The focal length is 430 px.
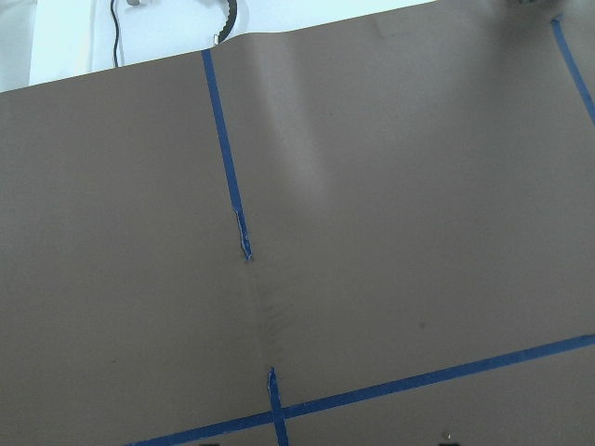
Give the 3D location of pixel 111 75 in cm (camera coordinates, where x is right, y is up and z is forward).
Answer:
(-21.6, 17.4, 50.0)

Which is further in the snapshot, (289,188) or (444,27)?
(444,27)

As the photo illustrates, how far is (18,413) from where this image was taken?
404mm

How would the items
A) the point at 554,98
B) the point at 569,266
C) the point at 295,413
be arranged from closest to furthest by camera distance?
1. the point at 295,413
2. the point at 569,266
3. the point at 554,98

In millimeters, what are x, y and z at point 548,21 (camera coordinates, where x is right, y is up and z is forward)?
(291, 237, 501)

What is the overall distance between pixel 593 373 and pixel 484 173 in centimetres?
21.5

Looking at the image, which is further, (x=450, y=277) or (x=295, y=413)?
(x=450, y=277)

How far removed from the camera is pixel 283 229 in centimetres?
44.5

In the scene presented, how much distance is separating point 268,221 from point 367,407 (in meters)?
0.202

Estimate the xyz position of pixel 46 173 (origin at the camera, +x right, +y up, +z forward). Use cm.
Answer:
(-27.3, 5.7, 47.0)

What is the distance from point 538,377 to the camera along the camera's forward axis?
0.400 meters

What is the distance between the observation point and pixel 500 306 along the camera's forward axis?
0.418 meters

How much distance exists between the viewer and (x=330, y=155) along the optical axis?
465 mm

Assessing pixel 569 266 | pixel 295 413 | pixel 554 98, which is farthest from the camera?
pixel 554 98

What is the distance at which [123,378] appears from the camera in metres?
0.411

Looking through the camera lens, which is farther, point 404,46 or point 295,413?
point 404,46

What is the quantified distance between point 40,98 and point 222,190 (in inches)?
9.67

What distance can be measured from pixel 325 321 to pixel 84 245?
0.852 ft

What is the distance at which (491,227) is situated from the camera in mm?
439

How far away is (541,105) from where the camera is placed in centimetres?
47.3

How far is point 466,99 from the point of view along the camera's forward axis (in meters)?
0.478

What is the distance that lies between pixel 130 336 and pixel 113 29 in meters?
0.414

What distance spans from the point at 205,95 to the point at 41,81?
0.235 m
